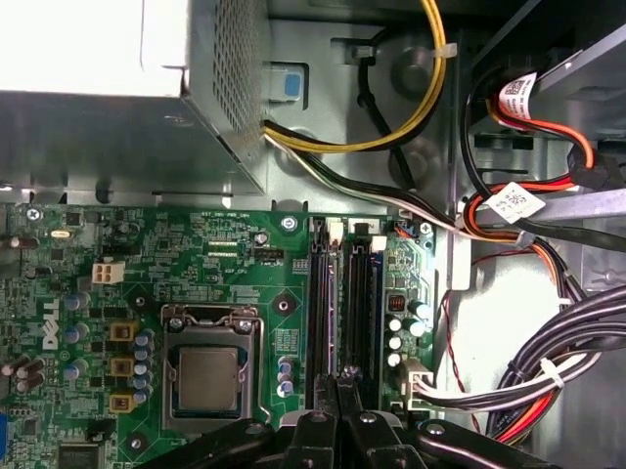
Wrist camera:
<question>Is the green motherboard at pixel (225,255) in front of the spot at pixel (61,74), as seen from the camera? (yes/no)</question>
<answer>no</answer>
<question>Based on this photo, what's the distance between the green motherboard at pixel (225,255) and the CPU socket at pixel (208,376)? Report lengths in inches.</question>
<answer>2.5 inches</answer>
<question>Estimate how far from the lens the CPU socket at pixel (208,376) is. Report lengths in inches.</question>
<answer>7.8 inches</answer>
<question>Give an estimate of the distance between the spot at pixel (210,407) and the spot at pixel (387,434). Report lengths in inches.</question>
<answer>5.2 inches</answer>
<question>Between the spot at pixel (149,219) and the spot at pixel (61,74), how far is it? Report lengths in inches.</question>
<answer>5.8 inches</answer>
<question>Compute the depth of the spot at pixel (149,219) in camera coordinates. Report lengths in inches.</question>
<answer>8.0 inches</answer>
<question>Quick one: depth of the spot at pixel (210,407)? Report lengths in inches.</question>
<answer>7.8 inches</answer>
<question>For my depth test, please say which of the spot at pixel (387,434) and the spot at pixel (523,267) is the farther object.</question>
<answer>the spot at pixel (523,267)</answer>
